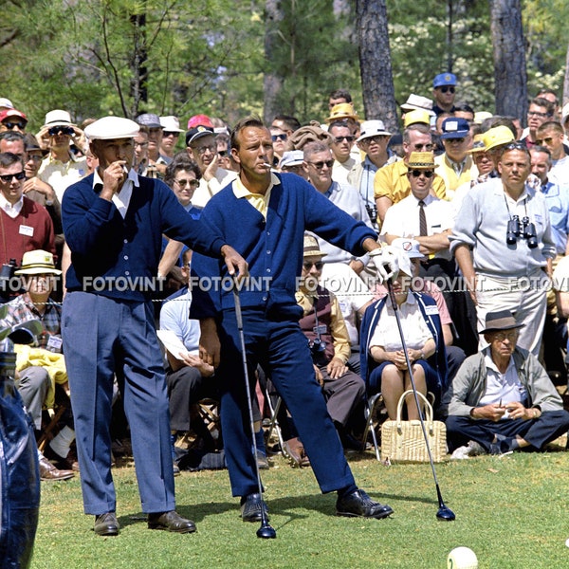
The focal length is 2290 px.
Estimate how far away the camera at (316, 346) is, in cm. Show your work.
Edge pixels: (309, 345), (325, 345)
Physical size ≈ 13.9 cm
Apparent size = 325 - 309 = 16 px
Distance = focal length · physical size / apparent size = 2290 · 13.9 / 16 = 1989.4 cm
